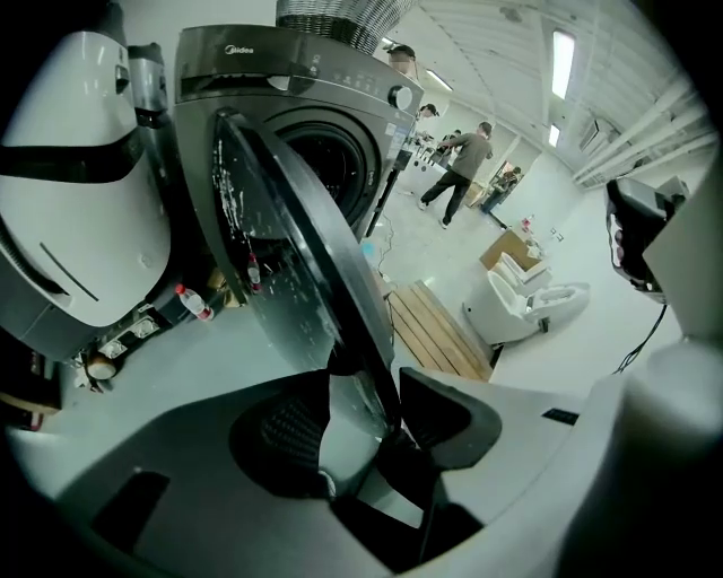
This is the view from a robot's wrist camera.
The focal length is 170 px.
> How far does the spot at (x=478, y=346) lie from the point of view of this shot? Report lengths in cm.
Depth: 129.7 cm.
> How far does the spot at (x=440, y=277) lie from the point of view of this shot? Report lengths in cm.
Depth: 163.5 cm.
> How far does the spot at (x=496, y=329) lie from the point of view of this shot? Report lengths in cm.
Depth: 121.0 cm.
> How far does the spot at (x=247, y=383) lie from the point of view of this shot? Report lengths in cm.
Depth: 49.9 cm.
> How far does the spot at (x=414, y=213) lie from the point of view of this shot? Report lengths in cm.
Depth: 225.2 cm.
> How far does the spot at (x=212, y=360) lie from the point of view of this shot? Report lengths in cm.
Depth: 49.0 cm.
